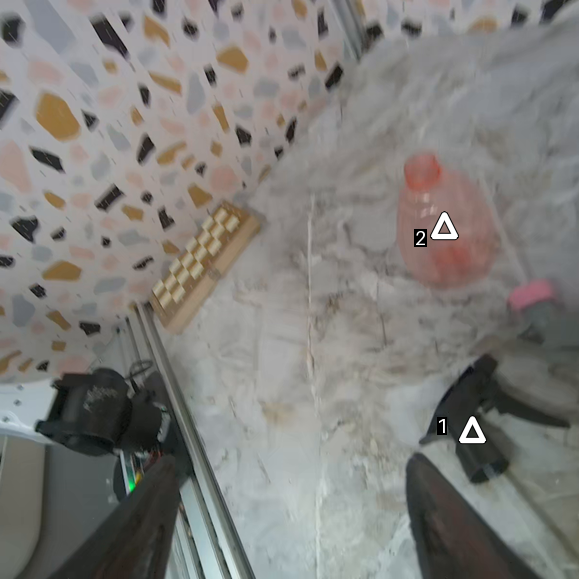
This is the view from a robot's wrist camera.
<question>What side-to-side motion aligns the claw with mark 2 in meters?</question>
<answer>right 0.134</answer>
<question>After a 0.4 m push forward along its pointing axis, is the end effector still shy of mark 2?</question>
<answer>no</answer>
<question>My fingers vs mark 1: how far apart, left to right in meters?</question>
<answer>right 0.144</answer>
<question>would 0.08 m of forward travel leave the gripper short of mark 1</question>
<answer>yes</answer>
